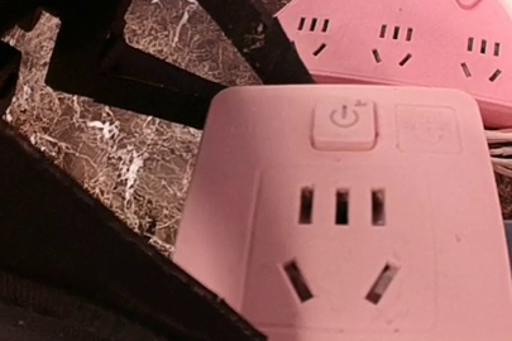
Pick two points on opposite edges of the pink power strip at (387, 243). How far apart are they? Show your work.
Actual size ≈ 5.7 cm
Opposite edges: (176, 243), (506, 243)
Size in pixels = 506 − 176 = 330 px
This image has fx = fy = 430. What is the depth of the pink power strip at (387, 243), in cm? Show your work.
Distance = focal length × actual size / size in pixels = 430 × 5.7 / 330 = 7.4 cm
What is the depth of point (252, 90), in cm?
8.8
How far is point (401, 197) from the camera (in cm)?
7.4
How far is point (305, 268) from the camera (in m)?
0.070
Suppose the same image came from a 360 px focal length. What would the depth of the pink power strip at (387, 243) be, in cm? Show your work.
Distance = focal length × actual size / size in pixels = 360 × 5.7 / 330 = 6.2 cm
